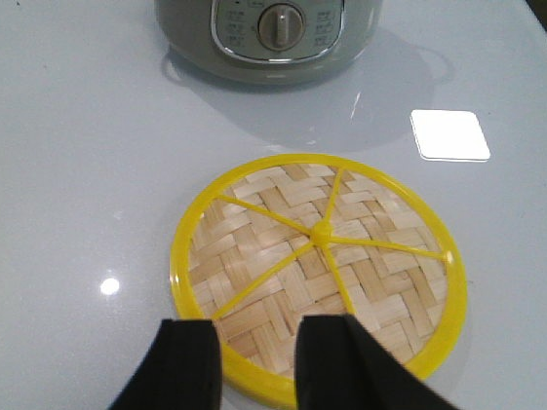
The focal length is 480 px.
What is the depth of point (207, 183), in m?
0.429
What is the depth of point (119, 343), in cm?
33.3
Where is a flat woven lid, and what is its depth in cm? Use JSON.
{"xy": [318, 274], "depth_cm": 33.1}
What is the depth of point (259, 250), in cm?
34.5
